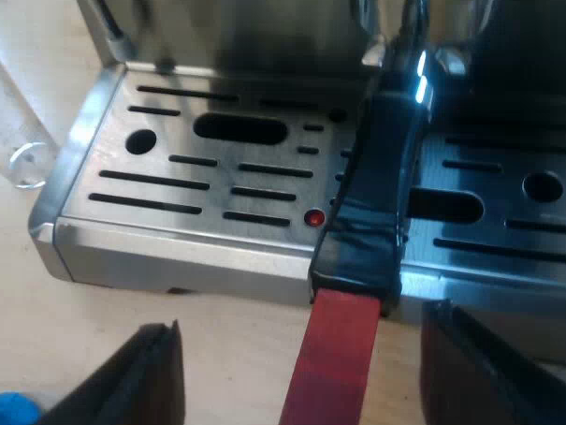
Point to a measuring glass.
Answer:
(9, 120)

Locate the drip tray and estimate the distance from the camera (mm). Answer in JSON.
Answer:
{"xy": [168, 177], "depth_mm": 321}

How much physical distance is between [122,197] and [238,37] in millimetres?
111

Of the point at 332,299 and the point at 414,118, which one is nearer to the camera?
the point at 332,299

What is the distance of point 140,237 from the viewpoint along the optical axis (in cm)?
30.5

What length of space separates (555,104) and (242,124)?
6.83 inches

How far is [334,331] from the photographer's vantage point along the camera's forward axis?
0.527 ft

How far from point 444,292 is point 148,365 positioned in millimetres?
197

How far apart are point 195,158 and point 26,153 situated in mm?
127

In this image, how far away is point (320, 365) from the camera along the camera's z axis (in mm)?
157

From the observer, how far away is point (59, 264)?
328mm

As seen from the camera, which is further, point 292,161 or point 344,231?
point 292,161

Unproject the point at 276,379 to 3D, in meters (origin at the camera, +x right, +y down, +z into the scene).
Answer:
(-0.004, 0.092, 0.313)

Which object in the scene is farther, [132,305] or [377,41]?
[132,305]

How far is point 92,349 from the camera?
33.6cm

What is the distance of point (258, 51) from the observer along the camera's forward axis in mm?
333

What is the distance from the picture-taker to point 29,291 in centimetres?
36.1

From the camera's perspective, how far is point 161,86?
357 millimetres

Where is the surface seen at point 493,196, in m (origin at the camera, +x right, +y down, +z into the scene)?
(0.106, -0.008, 0.290)
